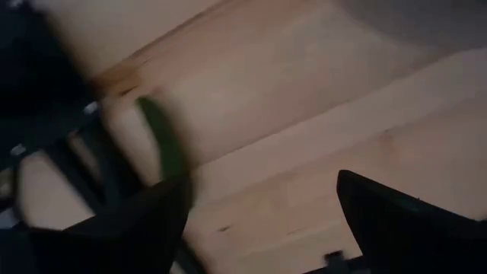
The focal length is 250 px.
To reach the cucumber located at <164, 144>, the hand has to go left.
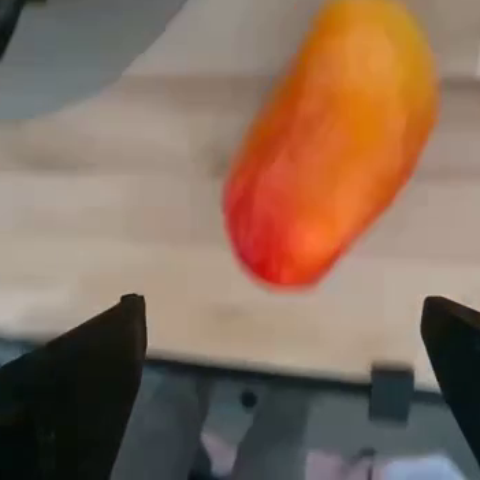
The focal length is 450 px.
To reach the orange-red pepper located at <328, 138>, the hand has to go right.
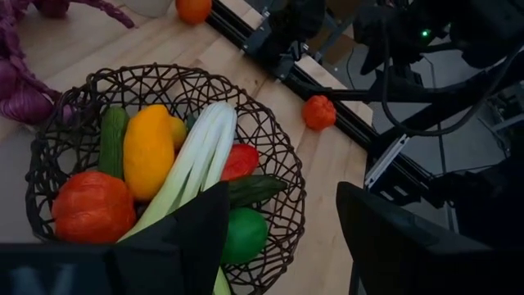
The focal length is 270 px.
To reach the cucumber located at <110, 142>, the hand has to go left.
